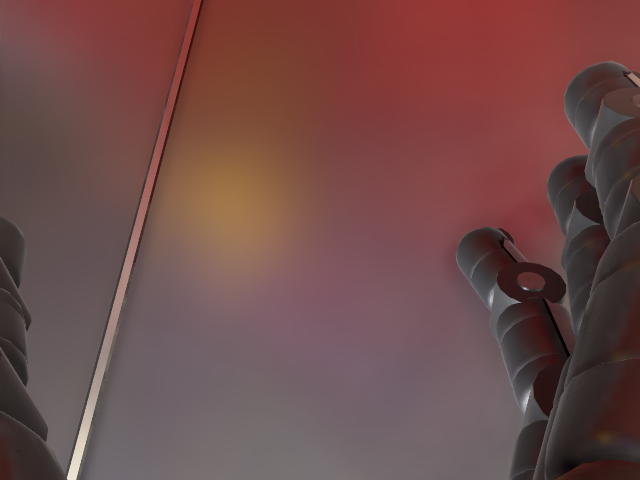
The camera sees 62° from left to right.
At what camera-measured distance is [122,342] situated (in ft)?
0.651

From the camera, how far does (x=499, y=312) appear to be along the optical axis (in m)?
0.131

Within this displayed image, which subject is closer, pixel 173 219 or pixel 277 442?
pixel 277 442

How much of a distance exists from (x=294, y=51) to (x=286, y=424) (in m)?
0.147

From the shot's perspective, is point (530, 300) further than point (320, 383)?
No

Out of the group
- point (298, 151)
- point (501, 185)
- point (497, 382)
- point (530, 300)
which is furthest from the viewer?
point (298, 151)

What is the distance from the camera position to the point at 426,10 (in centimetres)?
20.4

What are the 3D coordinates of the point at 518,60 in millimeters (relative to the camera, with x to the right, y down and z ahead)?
(67, -61, 181)

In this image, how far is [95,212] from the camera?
0.230 m

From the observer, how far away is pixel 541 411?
0.100 meters

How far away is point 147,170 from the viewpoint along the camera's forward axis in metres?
0.225

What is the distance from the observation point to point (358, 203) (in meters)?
0.184

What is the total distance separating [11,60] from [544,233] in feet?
0.976

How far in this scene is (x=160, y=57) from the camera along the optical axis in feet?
0.831

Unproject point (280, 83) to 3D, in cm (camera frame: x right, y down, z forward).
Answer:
(-1.6, -6.4, 21.8)

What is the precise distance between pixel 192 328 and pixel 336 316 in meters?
0.054

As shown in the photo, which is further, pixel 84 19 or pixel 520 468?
pixel 84 19

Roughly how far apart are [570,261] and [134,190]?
177 millimetres

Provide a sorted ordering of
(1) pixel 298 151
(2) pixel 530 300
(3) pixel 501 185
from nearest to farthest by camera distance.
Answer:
(2) pixel 530 300, (3) pixel 501 185, (1) pixel 298 151

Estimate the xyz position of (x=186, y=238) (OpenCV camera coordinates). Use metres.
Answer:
(-0.051, -0.001, 0.206)

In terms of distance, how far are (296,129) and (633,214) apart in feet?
0.485

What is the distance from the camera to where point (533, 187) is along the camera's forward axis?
0.163m

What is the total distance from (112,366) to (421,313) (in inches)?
4.53
